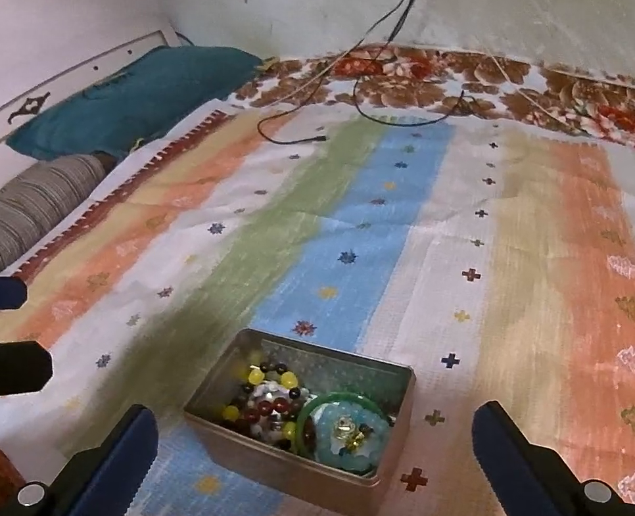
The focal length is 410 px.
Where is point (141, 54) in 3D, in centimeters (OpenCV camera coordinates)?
(-58.1, -69.4, 114.2)

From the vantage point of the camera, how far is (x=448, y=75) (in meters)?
0.91

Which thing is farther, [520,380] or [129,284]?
[129,284]

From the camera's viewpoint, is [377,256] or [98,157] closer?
[377,256]

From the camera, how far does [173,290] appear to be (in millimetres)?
459

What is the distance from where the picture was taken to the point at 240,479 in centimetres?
26.9

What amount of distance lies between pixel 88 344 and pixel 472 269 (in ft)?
1.44

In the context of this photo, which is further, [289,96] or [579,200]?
[289,96]

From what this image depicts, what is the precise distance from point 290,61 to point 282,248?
84.7cm

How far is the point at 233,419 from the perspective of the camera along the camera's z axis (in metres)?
0.30

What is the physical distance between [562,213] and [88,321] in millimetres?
625

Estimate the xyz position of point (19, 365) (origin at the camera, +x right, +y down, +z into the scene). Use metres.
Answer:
(-0.100, 0.033, 0.105)

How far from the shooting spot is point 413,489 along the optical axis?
247mm

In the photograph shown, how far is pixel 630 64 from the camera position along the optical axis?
2.308 feet

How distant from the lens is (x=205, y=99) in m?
0.99

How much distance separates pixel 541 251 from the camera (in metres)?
0.42

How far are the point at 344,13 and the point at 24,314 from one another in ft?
3.45
